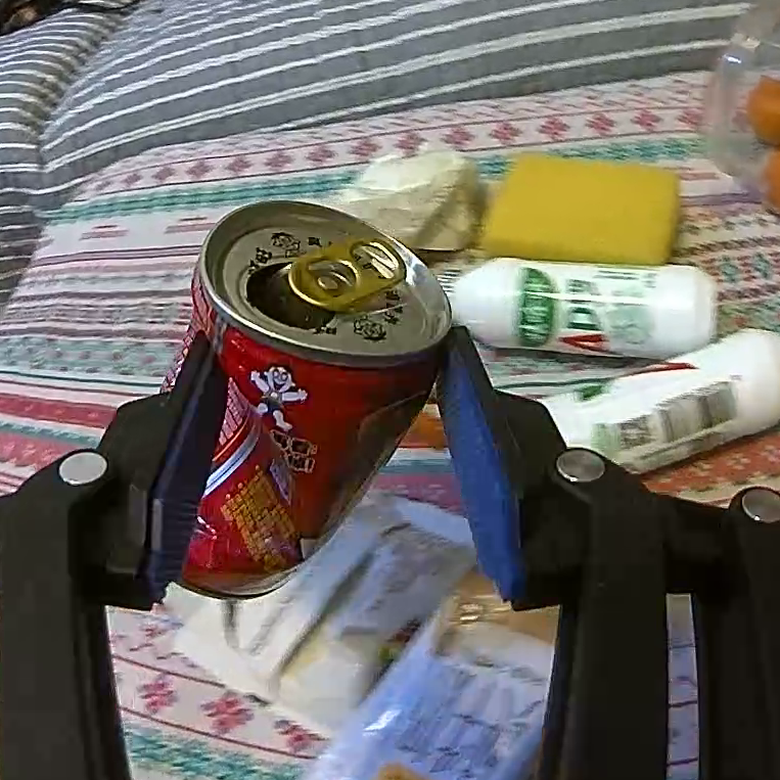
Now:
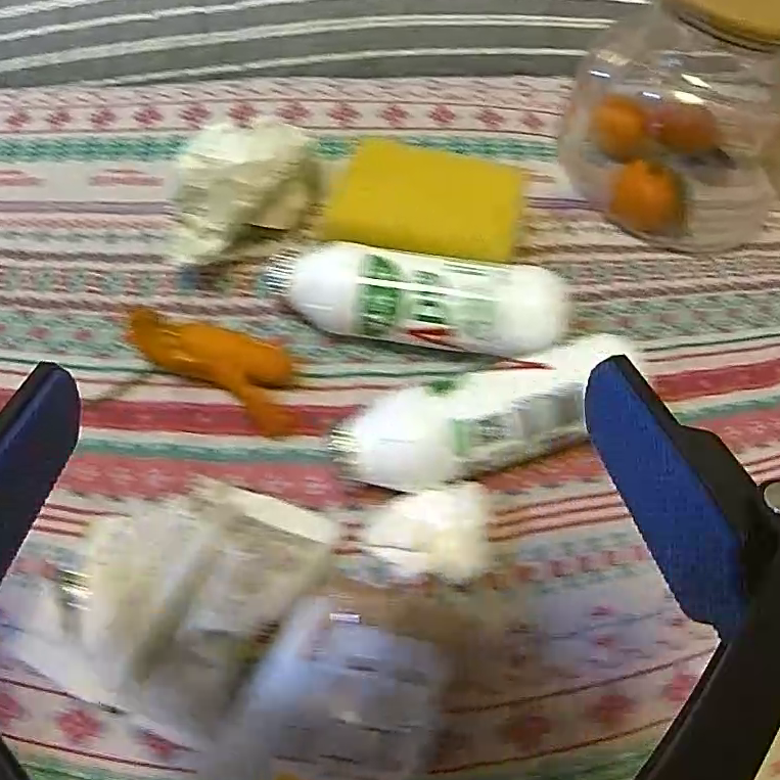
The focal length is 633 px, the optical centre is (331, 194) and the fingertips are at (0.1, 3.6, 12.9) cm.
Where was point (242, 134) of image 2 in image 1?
[402, 163]
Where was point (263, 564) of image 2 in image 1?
[413, 566]
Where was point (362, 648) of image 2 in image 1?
[485, 645]
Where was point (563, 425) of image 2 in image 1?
[710, 426]
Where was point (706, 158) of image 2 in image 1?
out of view
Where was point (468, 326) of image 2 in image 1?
[618, 331]
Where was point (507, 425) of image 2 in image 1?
[651, 428]
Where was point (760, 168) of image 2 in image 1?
out of view
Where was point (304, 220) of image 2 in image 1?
[471, 240]
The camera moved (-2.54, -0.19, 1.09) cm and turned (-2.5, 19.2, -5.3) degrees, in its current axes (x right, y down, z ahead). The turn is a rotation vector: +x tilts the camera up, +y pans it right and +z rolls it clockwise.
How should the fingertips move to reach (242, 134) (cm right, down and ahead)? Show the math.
In image 1: (402, 163)
Lens distortion: small
Without the rotation = (402, 163) rotated by (2.5, -19.2, 5.3) degrees = (191, 131)
Parallax in x = 191 - 242 = -51 px
Pixels from centre = 191 - 331 = -140 px
Depth = (focal length * move right - pixels from centre * move ahead) / parallax = (633 * (-2.54) - (-140) * 1.09) / (-51) = (-1607.82 - (-152.6)) / (-51) = -1455.22 / (-51) = 28.5 cm
Right of the camera = (x - centre x) * depth / focal length = (242 - 331) * 28.5 / 633 = -4.0 cm
Down from the camera = (y - centre y) * depth / focal length = (134 - 194) * 28.5 / 633 = -2.7 cm
From the fingertips = (right, down, depth) - fingertips = (-4.0, -2.7, 28.5) - (0.1, 3.6, 12.9) = (-4.1, -6.3, 15.6) cm
Would closing now pinch that exact spot? no
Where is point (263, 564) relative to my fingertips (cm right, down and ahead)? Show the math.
In image 1: (413, 566)
Lens distortion: too large to triangulate
Depth ≈ 18.3 cm
Right of the camera ≈ -2.3 cm
Down from the camera ≈ 12.3 cm
From the fingertips = (right, down, depth) - fingertips = (-2.3, 12.3, 18.3) - (0.1, 3.6, 12.9) = (-2.4, 8.7, 5.4) cm
Would closing now pinch that exact spot? no
